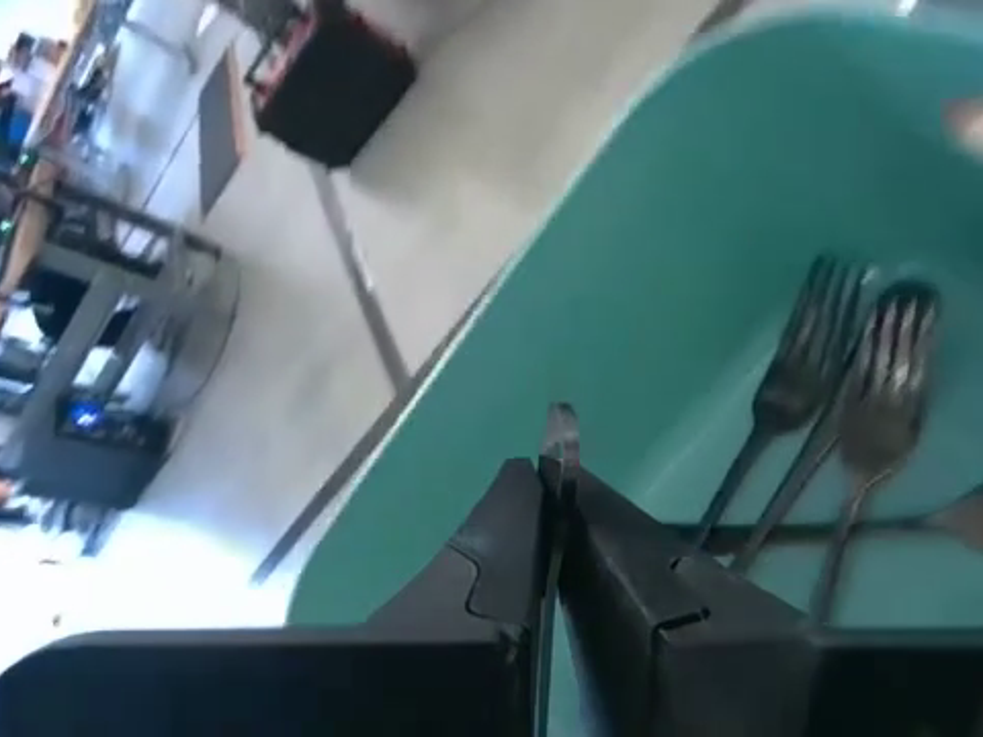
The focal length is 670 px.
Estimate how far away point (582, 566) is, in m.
0.083
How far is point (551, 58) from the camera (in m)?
1.840
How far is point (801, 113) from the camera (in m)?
0.188
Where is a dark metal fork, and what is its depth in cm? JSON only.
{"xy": [793, 392], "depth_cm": 25.0}
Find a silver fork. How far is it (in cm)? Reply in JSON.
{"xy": [883, 392], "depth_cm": 22.8}
